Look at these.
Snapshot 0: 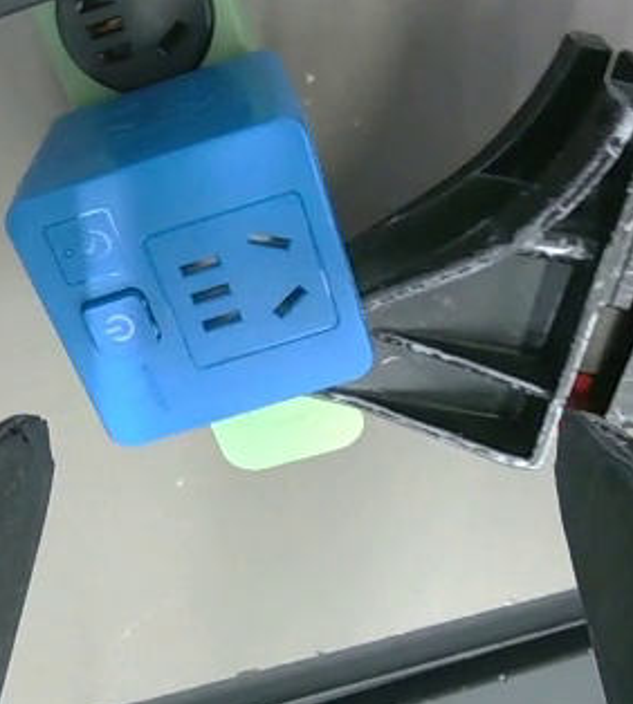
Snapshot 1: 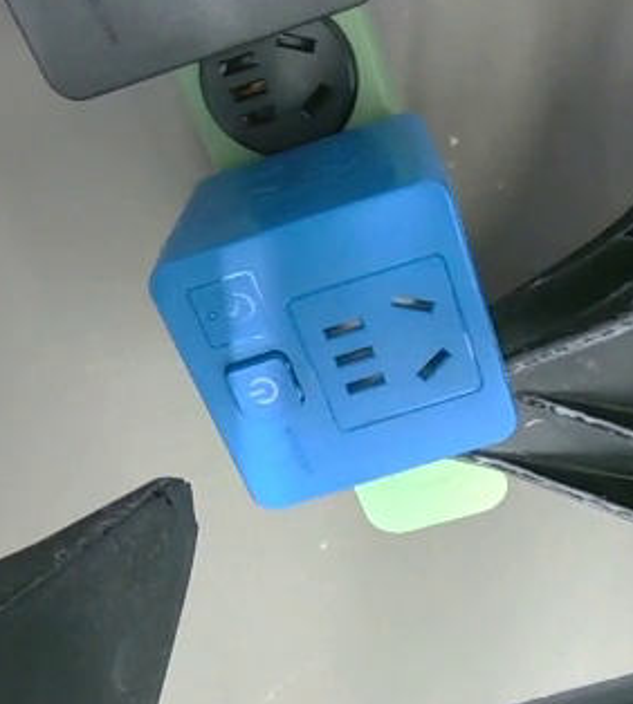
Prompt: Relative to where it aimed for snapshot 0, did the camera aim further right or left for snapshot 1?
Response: Left

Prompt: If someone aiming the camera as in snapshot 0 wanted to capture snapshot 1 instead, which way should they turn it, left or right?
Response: Left

